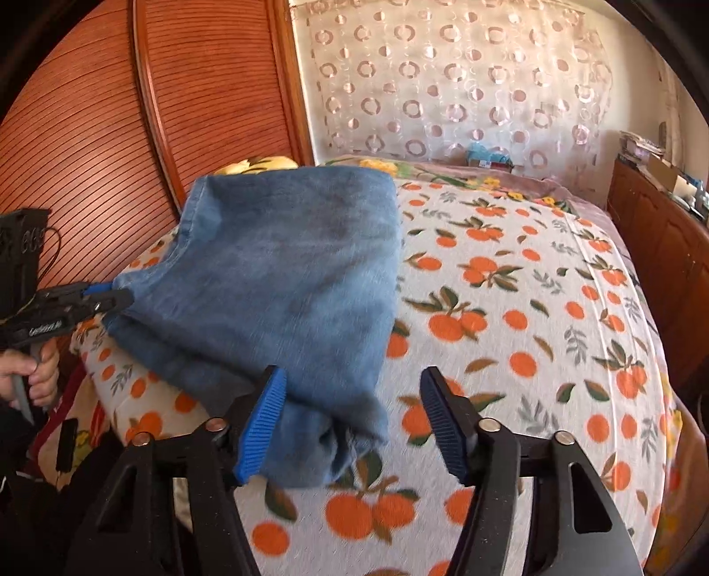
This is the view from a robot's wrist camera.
point x=171, y=368 distance from lens: 6 inches
point x=278, y=409 camera depth: 4 inches
point x=333, y=142 → point x=510, y=376 length: 93 inches
